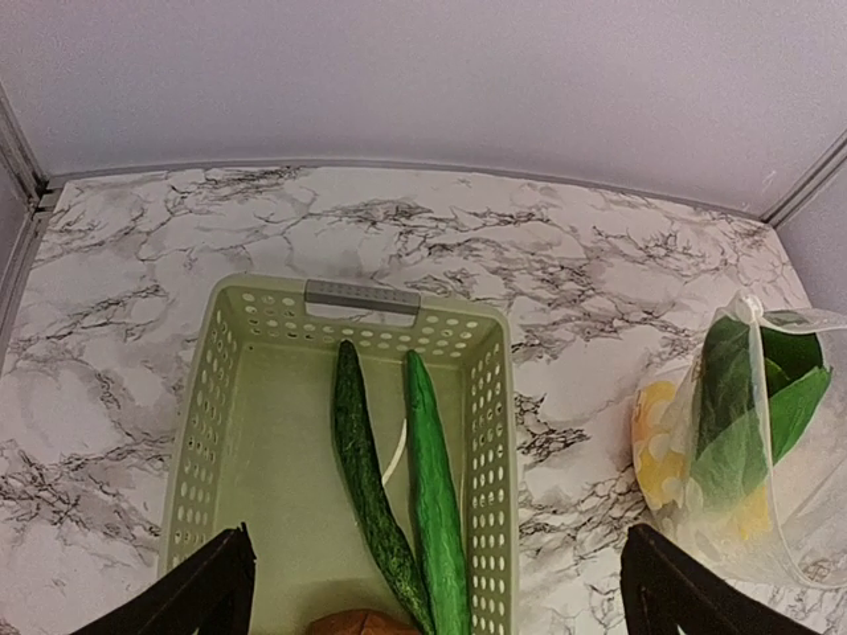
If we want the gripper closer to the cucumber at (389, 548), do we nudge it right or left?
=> left
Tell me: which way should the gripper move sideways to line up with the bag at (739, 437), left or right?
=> right
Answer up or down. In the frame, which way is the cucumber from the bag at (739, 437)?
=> down
